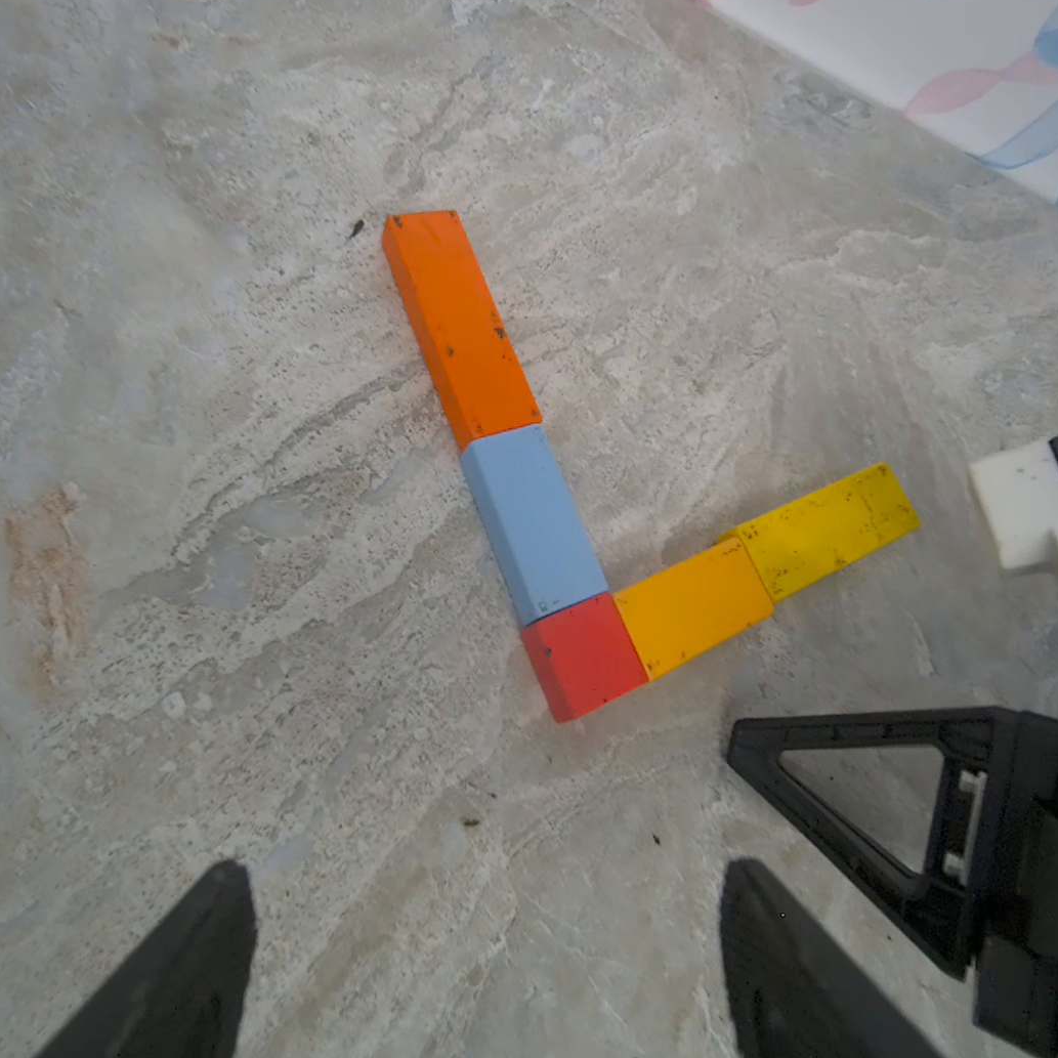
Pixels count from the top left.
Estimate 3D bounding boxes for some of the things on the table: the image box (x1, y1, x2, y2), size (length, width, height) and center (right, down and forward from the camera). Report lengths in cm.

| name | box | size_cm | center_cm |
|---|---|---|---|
| light blue block | [462, 425, 608, 628] | [5.9, 3.1, 1.5] | [-0.1, -0.2, 23.6] |

